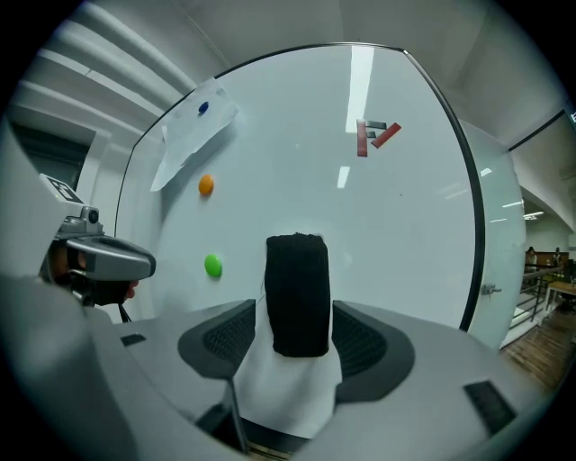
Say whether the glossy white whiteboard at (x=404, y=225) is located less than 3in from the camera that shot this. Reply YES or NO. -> NO
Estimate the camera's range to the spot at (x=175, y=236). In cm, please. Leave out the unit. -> 20.0
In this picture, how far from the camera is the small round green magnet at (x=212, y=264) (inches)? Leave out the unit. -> 6.3
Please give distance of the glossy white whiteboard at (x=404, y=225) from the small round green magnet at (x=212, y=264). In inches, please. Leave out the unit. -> 8.8
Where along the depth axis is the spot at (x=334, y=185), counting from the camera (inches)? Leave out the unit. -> 5.2
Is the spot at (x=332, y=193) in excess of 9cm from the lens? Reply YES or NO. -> YES
